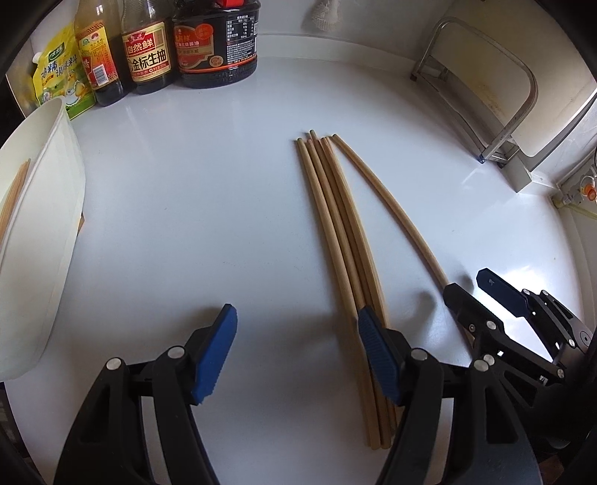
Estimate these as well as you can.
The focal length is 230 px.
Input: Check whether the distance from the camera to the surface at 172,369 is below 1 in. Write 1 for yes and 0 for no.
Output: 0
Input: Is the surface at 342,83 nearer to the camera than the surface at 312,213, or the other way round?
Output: The surface at 312,213 is the nearer one.
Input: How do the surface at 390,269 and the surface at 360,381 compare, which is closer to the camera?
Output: Should be the surface at 360,381.
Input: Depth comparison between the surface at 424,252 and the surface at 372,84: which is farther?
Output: That's the surface at 372,84.
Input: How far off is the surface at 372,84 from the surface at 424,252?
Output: Straight line: 10.2 in.
